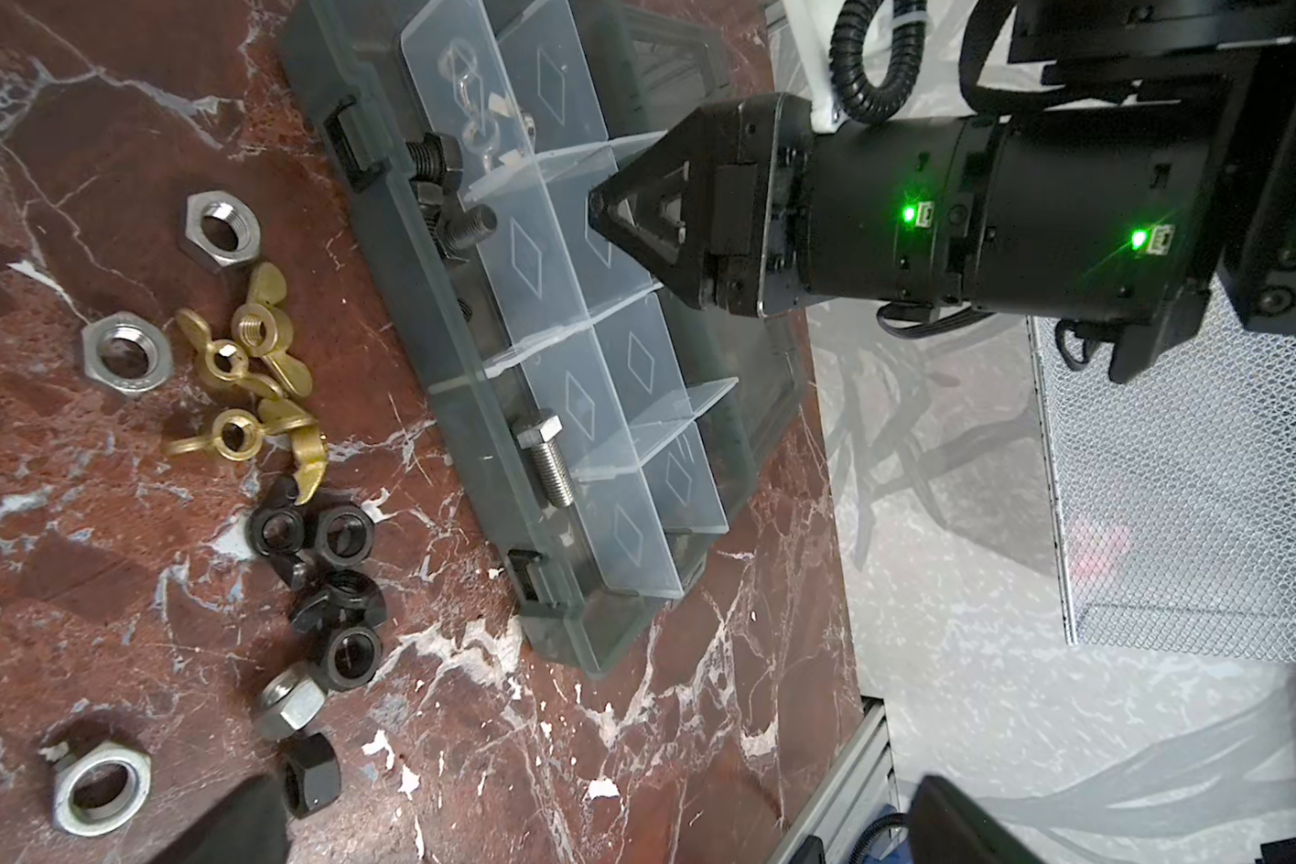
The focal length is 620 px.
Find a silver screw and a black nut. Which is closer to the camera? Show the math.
Silver screw: pixel (536, 432), depth ≈ 31.3 cm
Black nut: pixel (305, 756), depth ≈ 22.4 cm
Compare the depths: 22.4 < 31.3
Closer: black nut
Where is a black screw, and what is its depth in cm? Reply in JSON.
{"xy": [1275, 302], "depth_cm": 15.0}
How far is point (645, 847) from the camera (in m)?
0.39
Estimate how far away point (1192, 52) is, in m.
0.15
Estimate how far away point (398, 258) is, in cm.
25.5
